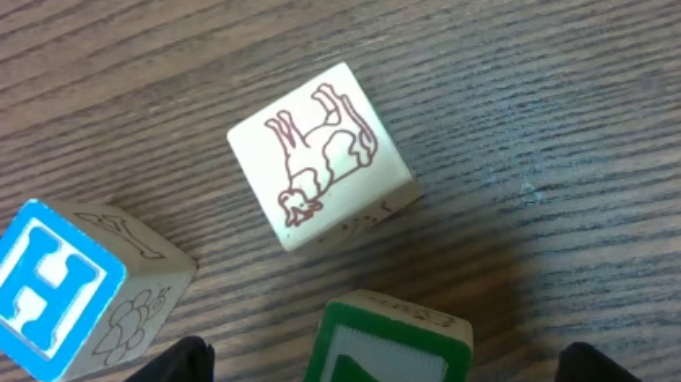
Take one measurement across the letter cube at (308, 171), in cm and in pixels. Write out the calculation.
Actual size ≈ 2.9 cm
Edge pixels: (258, 201), (384, 127)
Size in pixels = √((384 − 258)² + (201 − 127)²) = 146 px
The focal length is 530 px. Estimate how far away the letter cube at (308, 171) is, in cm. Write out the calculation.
Distance from the camera = focal length × actual size / size in pixels = 530 × 2.9 / 146 = 10.5 cm
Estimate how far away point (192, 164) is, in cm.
14.3
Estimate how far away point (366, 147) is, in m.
0.10
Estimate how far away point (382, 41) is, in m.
0.14
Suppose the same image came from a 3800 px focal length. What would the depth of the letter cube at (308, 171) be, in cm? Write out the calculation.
Distance from the camera = focal length × actual size / size in pixels = 3800 × 2.9 / 146 = 75.5 cm
